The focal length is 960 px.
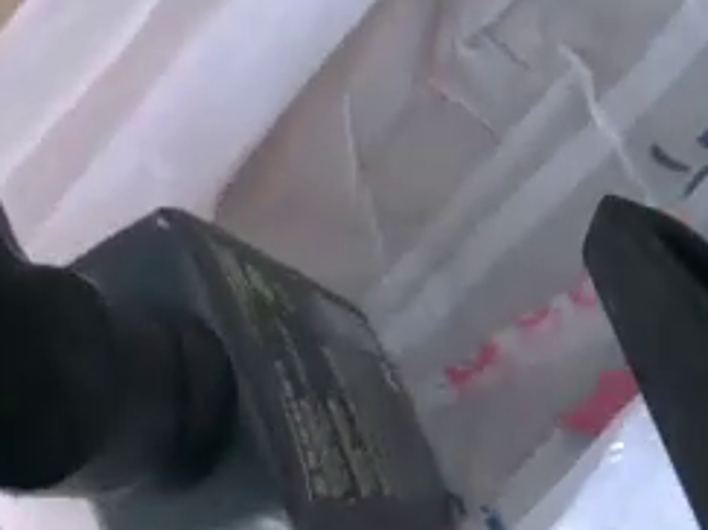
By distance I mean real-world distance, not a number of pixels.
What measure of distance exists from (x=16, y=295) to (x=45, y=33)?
14.1 centimetres

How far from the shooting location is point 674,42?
9.24 inches

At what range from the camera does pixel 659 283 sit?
0.12 metres

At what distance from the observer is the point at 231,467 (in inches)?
6.03

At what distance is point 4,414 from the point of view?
0.12 metres

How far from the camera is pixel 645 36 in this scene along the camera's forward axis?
23.6 centimetres

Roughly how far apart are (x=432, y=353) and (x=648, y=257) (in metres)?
0.12

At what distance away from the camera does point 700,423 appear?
0.11 metres

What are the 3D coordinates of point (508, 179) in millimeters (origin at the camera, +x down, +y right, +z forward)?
(-20, 34, 239)

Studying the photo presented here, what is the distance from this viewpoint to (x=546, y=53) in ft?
0.80

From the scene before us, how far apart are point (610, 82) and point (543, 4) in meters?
0.03

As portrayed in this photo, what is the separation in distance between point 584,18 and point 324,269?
0.08m

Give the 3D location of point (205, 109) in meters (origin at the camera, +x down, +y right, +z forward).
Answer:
(-0.042, -0.041, 0.257)

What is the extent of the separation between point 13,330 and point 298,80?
6.14 inches

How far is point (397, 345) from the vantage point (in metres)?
0.24

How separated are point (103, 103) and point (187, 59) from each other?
26mm

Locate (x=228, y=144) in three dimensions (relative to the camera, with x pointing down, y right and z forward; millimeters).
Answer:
(-33, -35, 260)

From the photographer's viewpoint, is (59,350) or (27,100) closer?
(59,350)

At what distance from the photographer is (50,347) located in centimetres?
12.1
